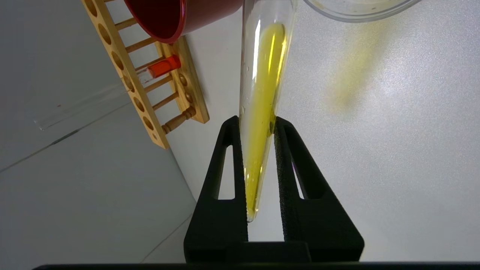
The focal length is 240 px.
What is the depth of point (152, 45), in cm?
39.1
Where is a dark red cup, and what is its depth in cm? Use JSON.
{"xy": [169, 18], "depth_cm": 18.8}
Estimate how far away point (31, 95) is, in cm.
40.1
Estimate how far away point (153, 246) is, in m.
0.692
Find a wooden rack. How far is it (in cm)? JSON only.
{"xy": [182, 78], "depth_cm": 35.5}
